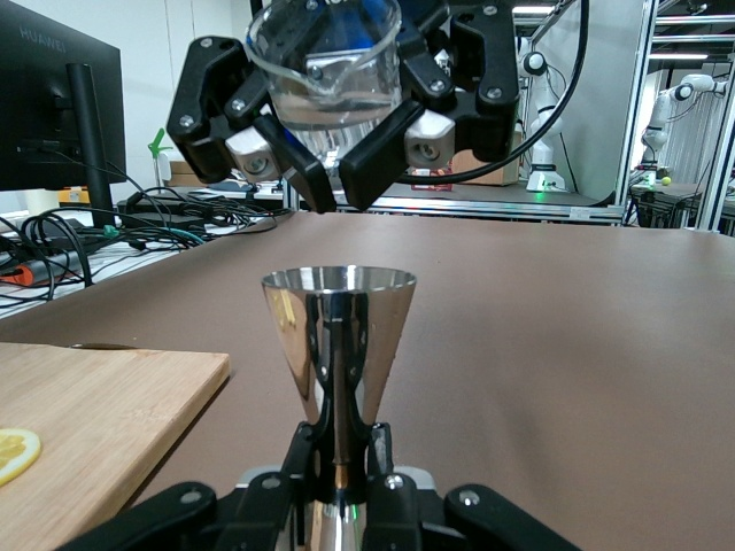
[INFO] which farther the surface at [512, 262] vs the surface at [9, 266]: the surface at [512, 262]
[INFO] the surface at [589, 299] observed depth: 0.595 m
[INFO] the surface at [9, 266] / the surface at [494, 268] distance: 0.724 m
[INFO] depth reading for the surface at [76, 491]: 0.215 m
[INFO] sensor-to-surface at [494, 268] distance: 0.756 m
